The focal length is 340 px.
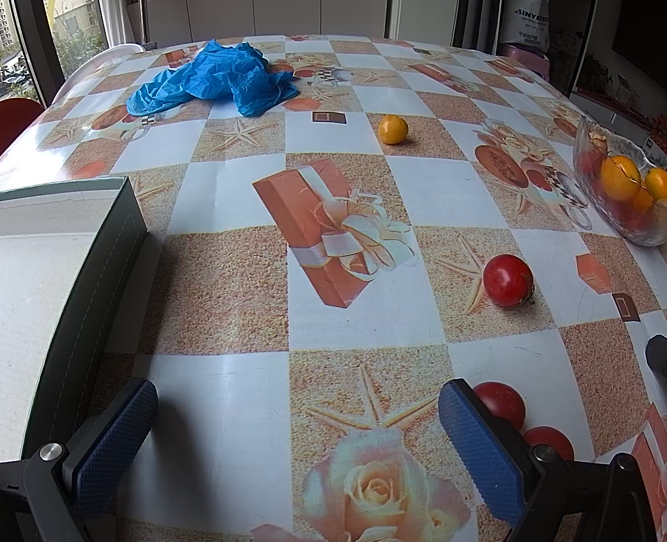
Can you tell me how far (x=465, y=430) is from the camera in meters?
0.088

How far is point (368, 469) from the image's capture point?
0.318 feet

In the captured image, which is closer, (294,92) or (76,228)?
(76,228)

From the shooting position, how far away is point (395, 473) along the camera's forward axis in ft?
0.317

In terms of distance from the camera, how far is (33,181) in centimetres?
18.6

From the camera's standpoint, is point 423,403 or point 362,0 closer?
point 423,403

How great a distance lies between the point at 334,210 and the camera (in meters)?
0.171

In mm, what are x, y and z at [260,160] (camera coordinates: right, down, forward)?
(-44, -69, 198)

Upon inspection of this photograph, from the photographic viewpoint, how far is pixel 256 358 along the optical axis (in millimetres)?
119

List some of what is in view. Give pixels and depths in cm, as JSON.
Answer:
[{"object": "small orange", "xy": [393, 128], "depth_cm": 20.9}, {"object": "crumpled blue plastic bag", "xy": [211, 78], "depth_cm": 23.4}, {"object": "red tomato", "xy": [507, 279], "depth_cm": 13.0}]

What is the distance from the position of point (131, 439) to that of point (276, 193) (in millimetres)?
140

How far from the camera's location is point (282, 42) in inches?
15.63

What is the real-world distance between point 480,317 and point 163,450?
137 millimetres

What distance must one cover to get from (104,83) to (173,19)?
1.168m

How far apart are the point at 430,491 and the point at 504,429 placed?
0.124ft

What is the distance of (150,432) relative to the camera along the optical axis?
0.316 ft

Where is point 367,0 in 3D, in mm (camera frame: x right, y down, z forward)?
(185, -1163, 1100)

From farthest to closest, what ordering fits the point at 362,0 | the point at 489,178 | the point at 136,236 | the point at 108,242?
the point at 362,0
the point at 489,178
the point at 136,236
the point at 108,242
